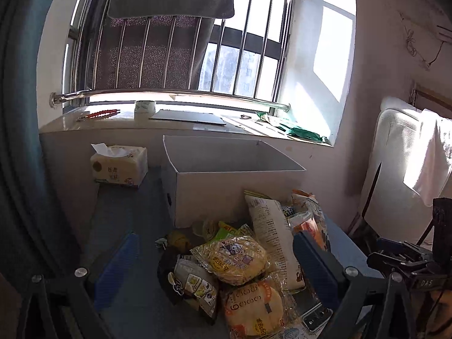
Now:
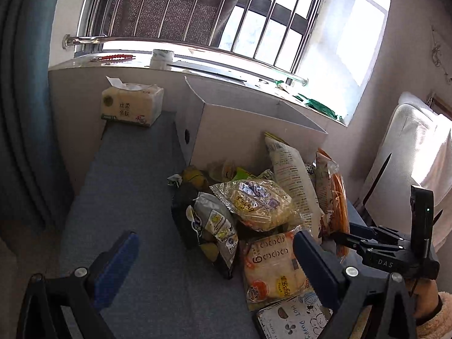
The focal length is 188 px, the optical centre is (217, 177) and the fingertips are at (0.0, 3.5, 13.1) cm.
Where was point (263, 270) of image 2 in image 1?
[240, 315]
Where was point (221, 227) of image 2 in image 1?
[199, 286]
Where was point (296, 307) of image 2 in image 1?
out of view
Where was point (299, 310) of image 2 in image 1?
out of view
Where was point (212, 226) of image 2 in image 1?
[190, 286]
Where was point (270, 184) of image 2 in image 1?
[245, 240]
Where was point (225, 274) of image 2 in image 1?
[208, 320]
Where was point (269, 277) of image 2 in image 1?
[246, 320]
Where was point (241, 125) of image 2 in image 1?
[216, 186]
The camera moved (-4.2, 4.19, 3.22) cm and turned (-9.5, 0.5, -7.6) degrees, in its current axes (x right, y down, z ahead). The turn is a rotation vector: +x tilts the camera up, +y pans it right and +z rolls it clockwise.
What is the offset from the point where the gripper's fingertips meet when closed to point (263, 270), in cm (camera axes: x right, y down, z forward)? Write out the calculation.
Same point in image 1: (240, 315)
Lens distortion: too large to triangulate
Depth ≈ 17.7 cm
Right of the camera ≈ 4.9 cm
Down from the camera ≈ 9.9 cm
Offset = (right, down, depth) - fingertips = (4.9, 9.9, 17.7) - (0.0, 3.5, 13.1) = (4.9, 6.4, 4.6) cm
Would the fingertips close on that exact spot? no
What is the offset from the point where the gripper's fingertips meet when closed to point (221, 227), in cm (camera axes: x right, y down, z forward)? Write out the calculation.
Same point in image 1: (199, 286)
Lens distortion: too large to triangulate
Depth ≈ 18.0 cm
Right of the camera = (x - centre x) · depth / focal length = (221 - 217) · 18.0 / 188 = 0.4 cm
Down from the camera = (y - centre y) · depth / focal length = (227 - 177) · 18.0 / 188 = 4.8 cm
Offset = (right, down, depth) - fingertips = (0.4, 4.8, 18.0) - (0.0, 3.5, 13.1) = (0.4, 1.3, 4.9) cm
Would the fingertips close on that exact spot? no
